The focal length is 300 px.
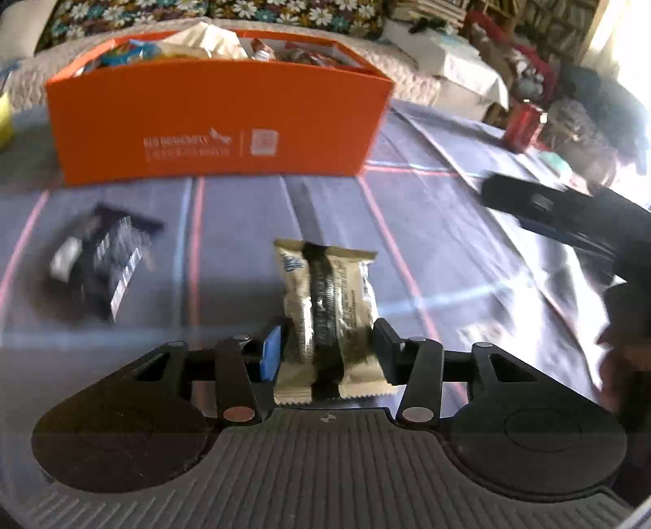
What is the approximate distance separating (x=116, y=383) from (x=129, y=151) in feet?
0.68

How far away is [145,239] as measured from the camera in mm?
183

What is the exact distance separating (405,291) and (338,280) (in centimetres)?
8.4

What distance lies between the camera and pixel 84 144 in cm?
17.1

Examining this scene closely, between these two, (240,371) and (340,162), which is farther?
(340,162)

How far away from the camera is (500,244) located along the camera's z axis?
0.28 m

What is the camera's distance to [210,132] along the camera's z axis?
0.21 m

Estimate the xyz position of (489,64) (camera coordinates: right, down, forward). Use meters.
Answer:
(0.795, -0.961, 1.157)

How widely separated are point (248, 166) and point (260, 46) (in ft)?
0.53

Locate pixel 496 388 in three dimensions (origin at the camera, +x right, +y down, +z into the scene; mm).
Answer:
(43, 35, 66)

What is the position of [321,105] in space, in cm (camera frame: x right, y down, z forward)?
(-0.8, -11.9, 22.1)

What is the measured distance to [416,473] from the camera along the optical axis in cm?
4.4

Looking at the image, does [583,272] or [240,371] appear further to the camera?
[583,272]

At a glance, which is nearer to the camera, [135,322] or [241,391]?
[241,391]

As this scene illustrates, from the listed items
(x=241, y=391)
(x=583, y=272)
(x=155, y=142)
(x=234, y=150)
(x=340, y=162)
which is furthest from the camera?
(x=583, y=272)

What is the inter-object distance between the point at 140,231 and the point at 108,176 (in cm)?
7.7

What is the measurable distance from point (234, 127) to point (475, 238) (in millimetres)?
242

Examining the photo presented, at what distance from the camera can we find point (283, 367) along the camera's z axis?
12.9cm

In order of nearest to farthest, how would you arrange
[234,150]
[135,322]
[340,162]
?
[135,322] → [234,150] → [340,162]

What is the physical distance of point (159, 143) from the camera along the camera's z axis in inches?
7.86

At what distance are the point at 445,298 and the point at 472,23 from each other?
5.441 ft

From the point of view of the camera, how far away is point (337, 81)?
20.7cm

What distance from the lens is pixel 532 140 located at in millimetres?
518
